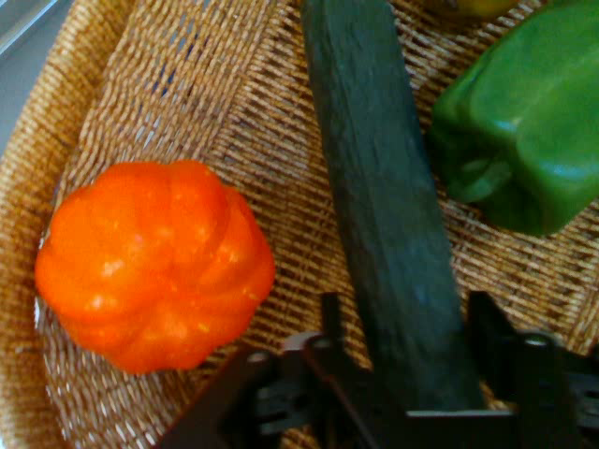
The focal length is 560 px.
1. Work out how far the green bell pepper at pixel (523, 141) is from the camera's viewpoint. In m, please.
Roughly 0.182 metres from the viewpoint.
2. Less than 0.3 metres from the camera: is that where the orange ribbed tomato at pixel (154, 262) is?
yes
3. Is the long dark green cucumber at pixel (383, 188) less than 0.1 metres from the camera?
no
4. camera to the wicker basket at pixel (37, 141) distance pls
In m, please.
The camera is 0.198 metres from the wicker basket at pixel (37, 141).
